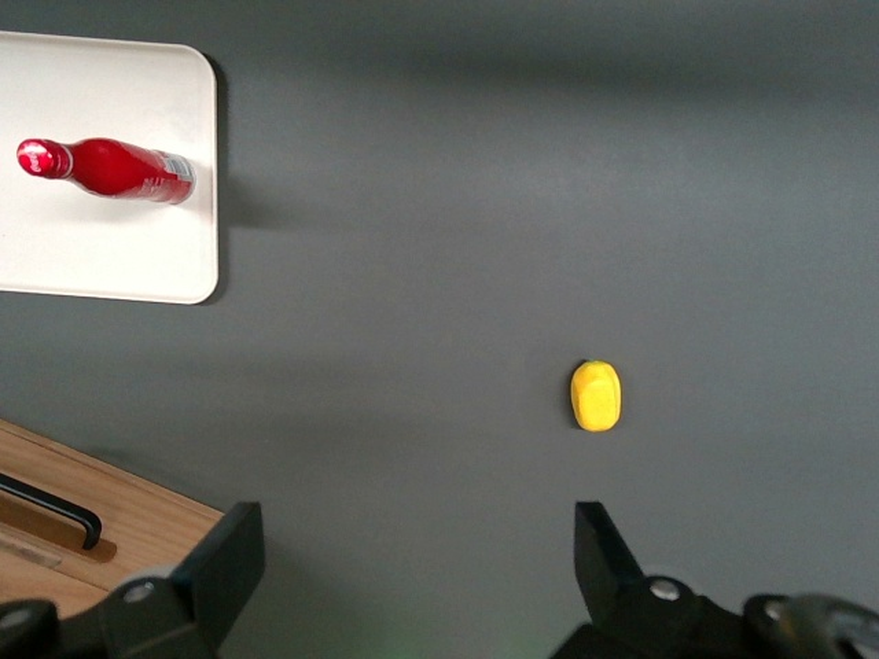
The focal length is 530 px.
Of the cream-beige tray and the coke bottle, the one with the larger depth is the cream-beige tray.
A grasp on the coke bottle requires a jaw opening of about 4.9 centimetres.
